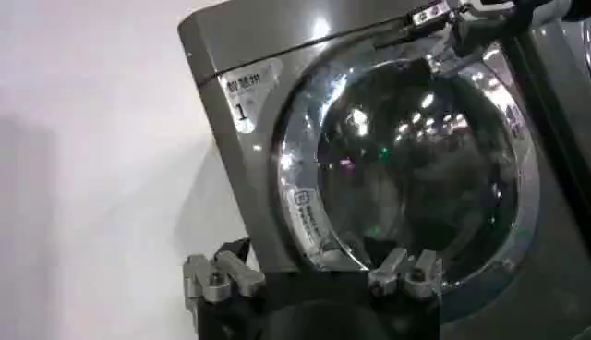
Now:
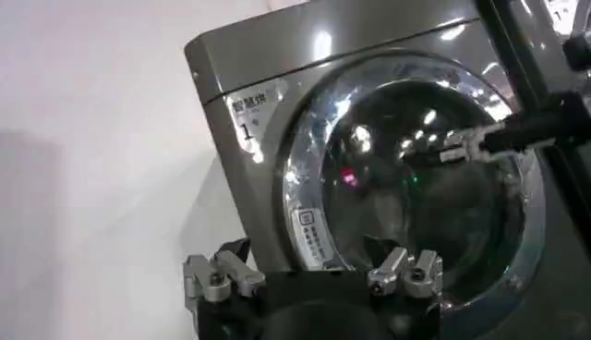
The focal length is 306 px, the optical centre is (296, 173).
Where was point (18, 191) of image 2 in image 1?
[13, 178]
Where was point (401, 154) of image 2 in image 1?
[397, 138]
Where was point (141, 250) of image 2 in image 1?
[139, 236]
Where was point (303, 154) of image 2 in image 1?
[298, 136]
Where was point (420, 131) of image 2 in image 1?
[418, 115]
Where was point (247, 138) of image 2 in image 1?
[243, 118]
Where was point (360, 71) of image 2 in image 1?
[357, 51]
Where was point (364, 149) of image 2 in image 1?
[360, 131]
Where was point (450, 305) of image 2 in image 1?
[445, 285]
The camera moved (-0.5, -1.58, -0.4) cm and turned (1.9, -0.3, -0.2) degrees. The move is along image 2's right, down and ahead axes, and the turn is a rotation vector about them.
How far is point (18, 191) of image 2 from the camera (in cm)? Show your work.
Match in image 1: (13, 178)
Lens distortion: small
Without the rotation = (13, 178) rotated by (-1.9, 0.3, 0.2) degrees = (16, 187)
Shift in y = 187 - 191 = -4 px, too small to triangulate
Estimated depth ≈ 114.1 cm
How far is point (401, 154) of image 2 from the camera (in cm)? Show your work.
Match in image 1: (397, 138)
Lens distortion: small
Without the rotation = (397, 138) rotated by (-1.9, 0.3, 0.2) degrees = (399, 149)
Shift in y = 149 - 154 = -5 px, too small to triangulate
Estimated depth ≈ 64.0 cm
